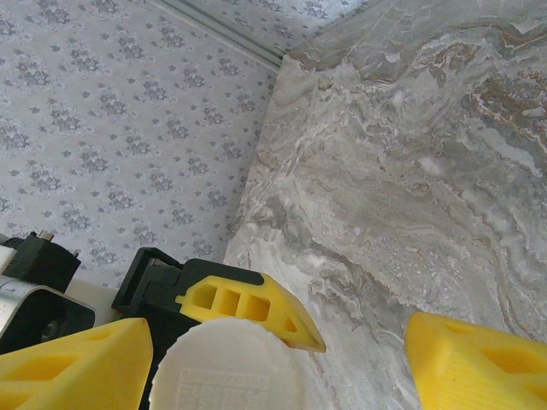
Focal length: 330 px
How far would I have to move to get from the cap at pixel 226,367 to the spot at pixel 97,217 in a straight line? The distance of the cap at pixel 226,367 from the spot at pixel 97,217 is about 643 millimetres.
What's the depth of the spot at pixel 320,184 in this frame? The estimated depth of the spot at pixel 320,184 from the camera is 499 millimetres.
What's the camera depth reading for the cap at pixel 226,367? The cap at pixel 226,367 sits 94 millimetres from the camera.
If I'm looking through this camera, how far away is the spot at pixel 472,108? The distance from the camera to the spot at pixel 472,108 is 325 millimetres.
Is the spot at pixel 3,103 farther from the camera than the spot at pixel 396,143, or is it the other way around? Looking at the spot at pixel 3,103 and the spot at pixel 396,143, the one further back is the spot at pixel 3,103.
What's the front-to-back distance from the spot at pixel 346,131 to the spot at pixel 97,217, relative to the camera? Relative to the spot at pixel 346,131, the spot at pixel 97,217 is further back by 163 millimetres.
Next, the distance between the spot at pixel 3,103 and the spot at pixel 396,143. The segment joining the spot at pixel 3,103 and the spot at pixel 396,143 has a length of 630 millimetres.
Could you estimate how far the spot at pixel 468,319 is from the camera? Looking through the camera, the spot at pixel 468,319 is about 278 millimetres away.
